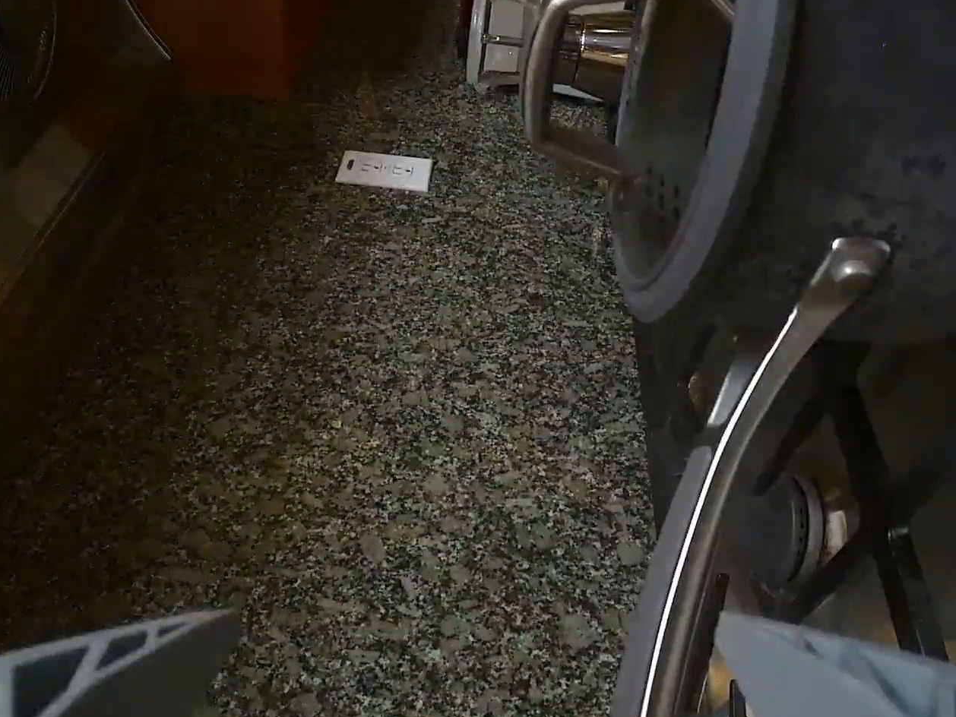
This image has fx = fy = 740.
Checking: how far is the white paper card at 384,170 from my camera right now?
The camera is 90.2 centimetres from the white paper card at 384,170.
